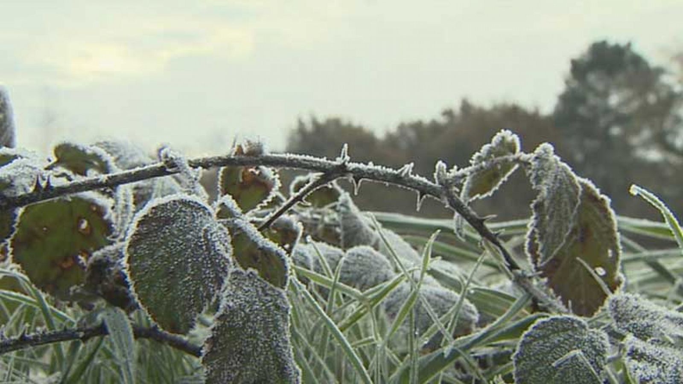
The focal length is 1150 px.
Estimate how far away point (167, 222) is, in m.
0.328
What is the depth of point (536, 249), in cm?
40.8
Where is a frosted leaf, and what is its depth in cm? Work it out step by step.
Location: (572, 236)
Endpoints: (546, 146), (594, 312)
Apparent size = sqrt((594 - 546)^2 + (312 - 146)^2) = 173 px
True size ≈ 6.3 cm
Depth = focal length * true size / apparent size = 1150 * 6.3 / 173 = 41.9 cm
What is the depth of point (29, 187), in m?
0.358
